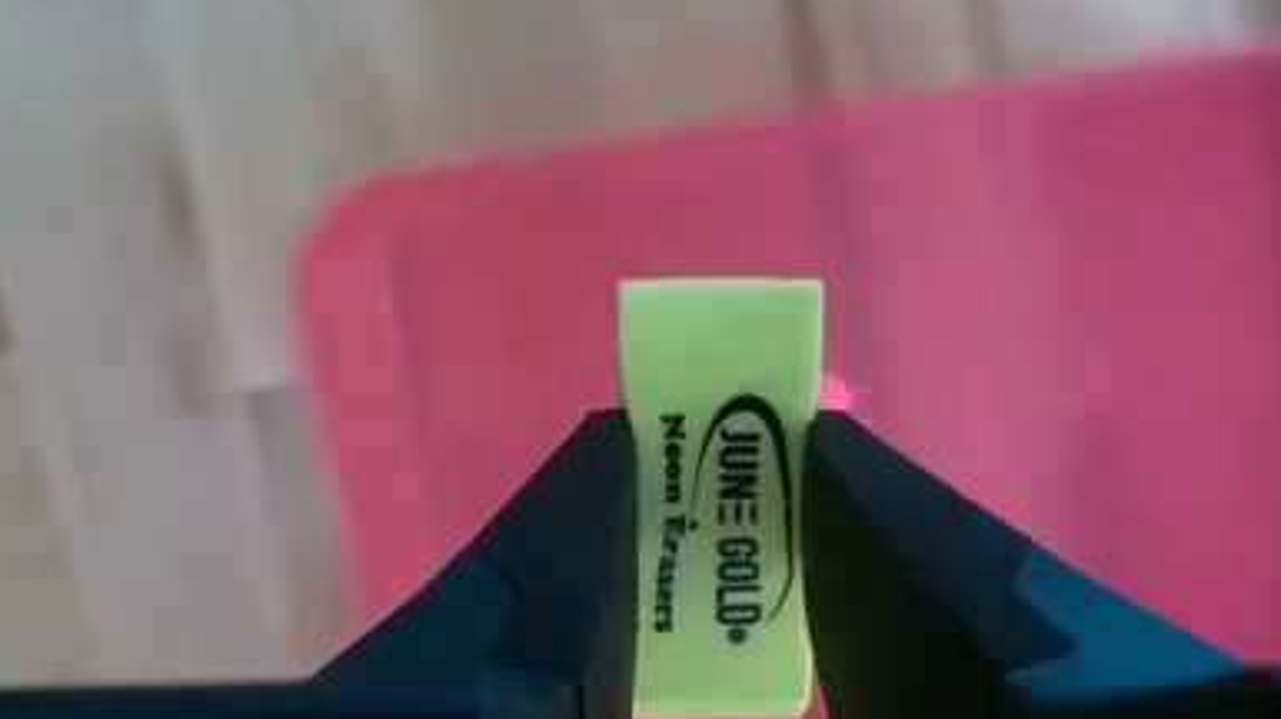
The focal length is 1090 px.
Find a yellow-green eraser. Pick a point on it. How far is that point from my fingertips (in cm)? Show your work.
Where the fingertips would meet: pixel (727, 461), depth ≈ 10.9 cm
Yellow-green eraser: pixel (720, 334), depth ≈ 10.0 cm
Ahead = object depth - fingertip depth = 10.0 - 10.9 = -0.9 cm
Right of the fingertips ≈ -0.1 cm
Down from the fingertips ≈ -1.3 cm
Total distance = √(ahead² + right² + down²) = √((-0.9)² + (-0.1)² + (-1.3)²) = 1.6 cm
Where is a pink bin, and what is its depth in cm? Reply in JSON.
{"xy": [1229, 277], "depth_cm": 27.7}
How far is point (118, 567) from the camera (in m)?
0.242
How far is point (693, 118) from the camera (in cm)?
24.9
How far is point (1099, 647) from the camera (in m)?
0.063
